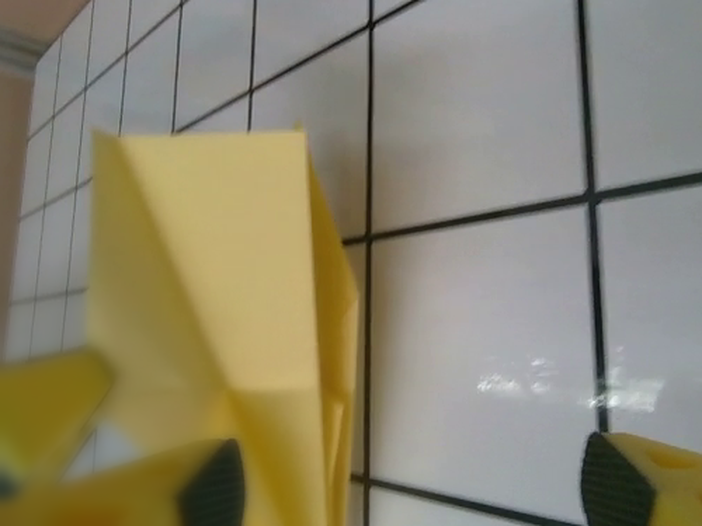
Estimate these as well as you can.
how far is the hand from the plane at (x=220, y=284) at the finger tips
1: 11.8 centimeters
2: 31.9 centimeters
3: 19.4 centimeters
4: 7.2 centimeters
1: 11.8 centimeters
